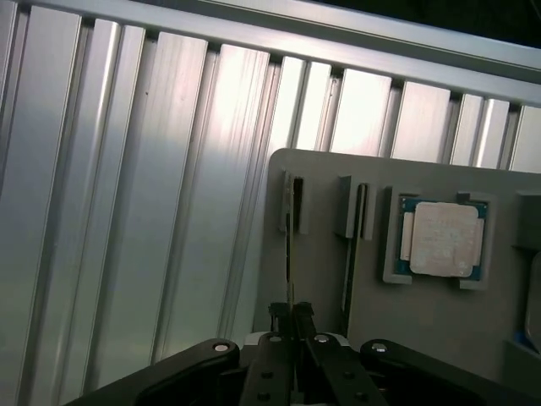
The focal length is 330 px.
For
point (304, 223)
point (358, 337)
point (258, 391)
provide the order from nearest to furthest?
point (258, 391)
point (304, 223)
point (358, 337)

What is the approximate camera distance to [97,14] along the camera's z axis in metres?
0.21

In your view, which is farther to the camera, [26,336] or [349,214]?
[26,336]

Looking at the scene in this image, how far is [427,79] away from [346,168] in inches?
3.23

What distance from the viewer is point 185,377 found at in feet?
0.28

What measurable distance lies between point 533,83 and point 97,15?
0.941 feet

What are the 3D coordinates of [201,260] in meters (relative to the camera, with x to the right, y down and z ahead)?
(-0.043, 0.034, 0.213)

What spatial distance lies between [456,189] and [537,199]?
45mm

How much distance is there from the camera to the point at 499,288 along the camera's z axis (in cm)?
21.1

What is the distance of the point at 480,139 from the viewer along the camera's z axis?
0.22 m

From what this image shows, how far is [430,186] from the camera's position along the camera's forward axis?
20.7 centimetres

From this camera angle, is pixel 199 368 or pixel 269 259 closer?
pixel 199 368

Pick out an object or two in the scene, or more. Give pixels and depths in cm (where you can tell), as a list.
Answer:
- processor (441,239): 19.6 cm
- ram (287,245)
- grey holder (321,280): 20.7 cm

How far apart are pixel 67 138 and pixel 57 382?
157 mm

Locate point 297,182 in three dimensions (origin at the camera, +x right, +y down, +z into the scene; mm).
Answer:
(16, -14, 190)

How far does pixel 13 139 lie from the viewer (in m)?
0.21

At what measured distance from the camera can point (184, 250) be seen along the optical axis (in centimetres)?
21.2

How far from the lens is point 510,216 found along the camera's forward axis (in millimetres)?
211
